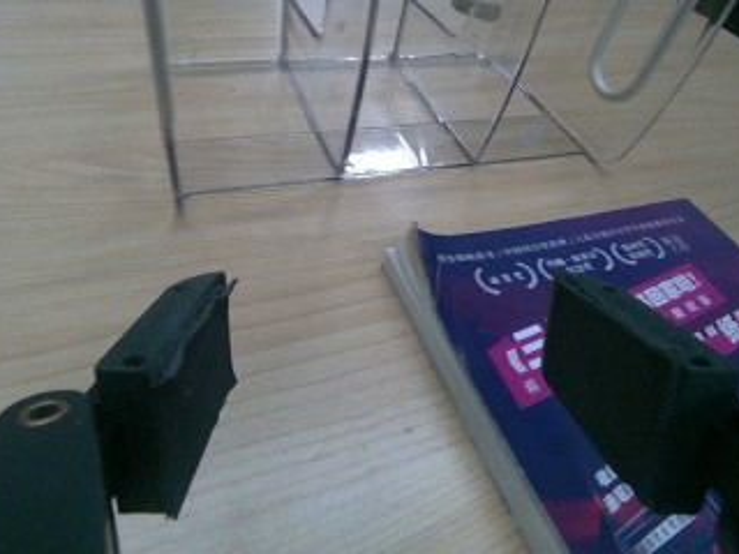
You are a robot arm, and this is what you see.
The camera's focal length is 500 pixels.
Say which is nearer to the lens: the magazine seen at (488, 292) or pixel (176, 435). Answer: pixel (176, 435)
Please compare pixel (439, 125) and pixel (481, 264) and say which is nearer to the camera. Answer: pixel (481, 264)
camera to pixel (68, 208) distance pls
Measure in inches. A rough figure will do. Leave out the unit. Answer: 8
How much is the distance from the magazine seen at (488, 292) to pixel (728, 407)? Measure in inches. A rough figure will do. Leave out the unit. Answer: 5
